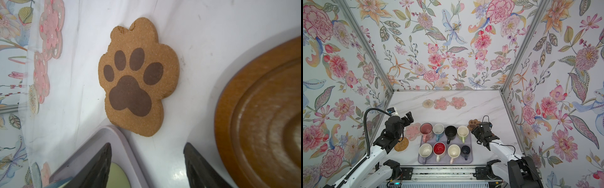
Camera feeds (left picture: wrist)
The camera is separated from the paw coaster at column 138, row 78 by 5 inches.
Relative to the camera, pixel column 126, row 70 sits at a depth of 5 inches.
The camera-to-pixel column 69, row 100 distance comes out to 9 inches.
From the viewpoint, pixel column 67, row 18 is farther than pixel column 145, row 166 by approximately 3 inches.
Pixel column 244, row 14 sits 3 inches from the camera.
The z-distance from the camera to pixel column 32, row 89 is 15 inches.
